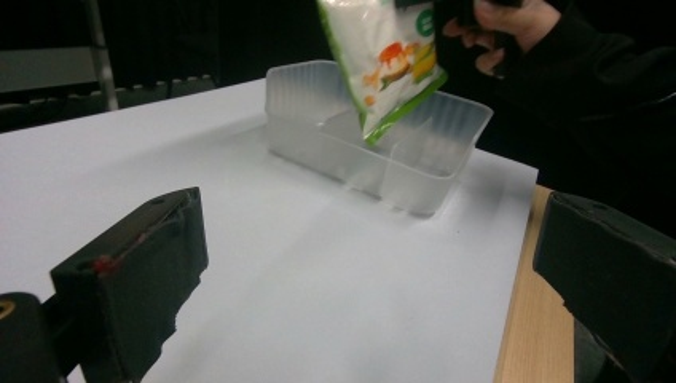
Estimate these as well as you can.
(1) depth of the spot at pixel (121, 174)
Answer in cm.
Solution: 33.5cm from the camera.
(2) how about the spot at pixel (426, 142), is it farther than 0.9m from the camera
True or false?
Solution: false
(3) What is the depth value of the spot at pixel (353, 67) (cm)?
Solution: Somewhere near 31.8cm.
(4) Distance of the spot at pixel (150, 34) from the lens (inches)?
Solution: The spot at pixel (150, 34) sits about 91.1in away.
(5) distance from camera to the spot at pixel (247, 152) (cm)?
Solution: Around 41.2cm.
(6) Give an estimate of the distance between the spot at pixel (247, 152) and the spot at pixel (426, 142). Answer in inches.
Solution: Roughly 8.8in in a straight line.
